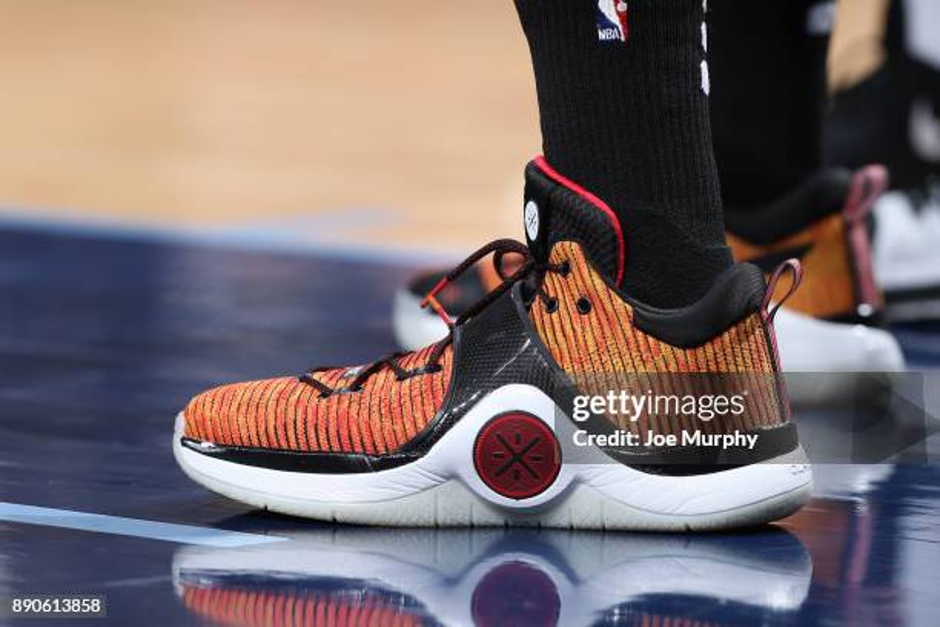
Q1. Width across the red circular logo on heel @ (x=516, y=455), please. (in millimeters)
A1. 44 mm

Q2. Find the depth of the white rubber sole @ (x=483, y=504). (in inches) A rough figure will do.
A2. 53 in

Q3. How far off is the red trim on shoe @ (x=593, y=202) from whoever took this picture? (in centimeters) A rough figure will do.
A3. 135 cm

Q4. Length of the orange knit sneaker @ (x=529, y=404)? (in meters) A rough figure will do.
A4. 0.30 m

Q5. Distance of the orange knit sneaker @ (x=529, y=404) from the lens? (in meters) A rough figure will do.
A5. 1.33 m

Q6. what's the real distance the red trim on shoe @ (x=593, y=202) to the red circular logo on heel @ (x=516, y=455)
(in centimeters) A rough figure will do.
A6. 13 cm

